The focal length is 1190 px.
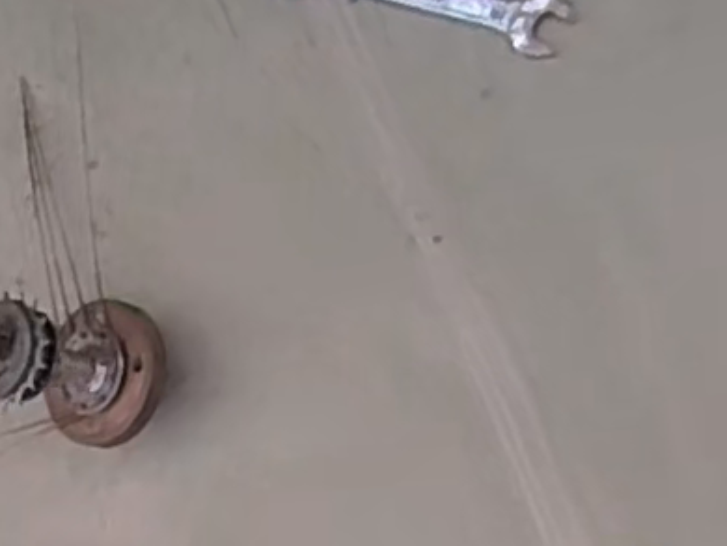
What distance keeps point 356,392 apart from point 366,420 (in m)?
0.018

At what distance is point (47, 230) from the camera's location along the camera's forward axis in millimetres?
734

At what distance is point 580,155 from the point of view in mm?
757

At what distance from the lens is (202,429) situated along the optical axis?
74.0 cm

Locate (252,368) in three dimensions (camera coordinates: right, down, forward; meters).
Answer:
(-0.069, 0.059, 0.746)

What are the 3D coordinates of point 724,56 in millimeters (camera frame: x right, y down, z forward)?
(210, -126, 778)

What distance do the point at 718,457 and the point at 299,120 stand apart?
32.1 cm

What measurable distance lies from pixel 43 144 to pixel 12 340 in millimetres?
176

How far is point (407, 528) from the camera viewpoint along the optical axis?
72.6cm

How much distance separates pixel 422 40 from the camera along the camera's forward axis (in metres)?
0.771

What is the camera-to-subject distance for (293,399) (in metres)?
0.744

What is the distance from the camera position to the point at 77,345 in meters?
0.697

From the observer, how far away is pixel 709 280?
0.747 metres

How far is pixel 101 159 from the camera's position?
2.471 ft

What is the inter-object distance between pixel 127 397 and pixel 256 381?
9.4 centimetres

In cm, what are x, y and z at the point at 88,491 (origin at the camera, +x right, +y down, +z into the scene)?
(-17.2, 13.7, 72.9)

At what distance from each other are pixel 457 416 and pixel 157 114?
26.6 centimetres

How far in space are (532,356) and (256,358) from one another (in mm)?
166
